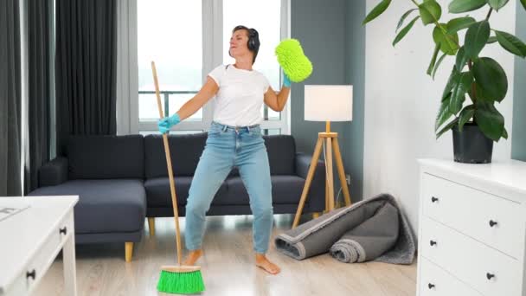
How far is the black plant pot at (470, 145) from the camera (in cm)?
296.3
